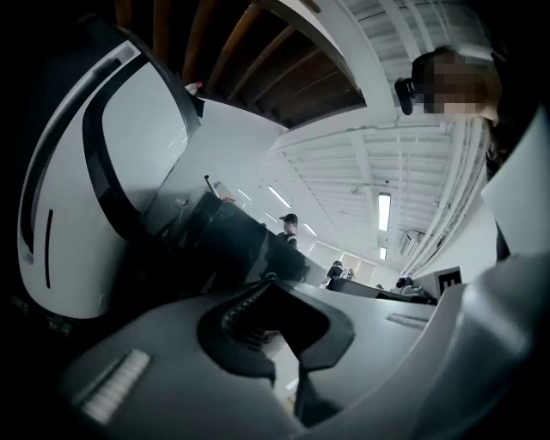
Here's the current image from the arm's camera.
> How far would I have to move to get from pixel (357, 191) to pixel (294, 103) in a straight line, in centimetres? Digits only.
177.9
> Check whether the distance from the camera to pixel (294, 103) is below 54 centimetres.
No.
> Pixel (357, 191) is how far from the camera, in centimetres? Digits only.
207.3
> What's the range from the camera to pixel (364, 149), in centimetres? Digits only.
149.1
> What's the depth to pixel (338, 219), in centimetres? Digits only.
406.2
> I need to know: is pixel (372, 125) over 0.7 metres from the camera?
Yes.
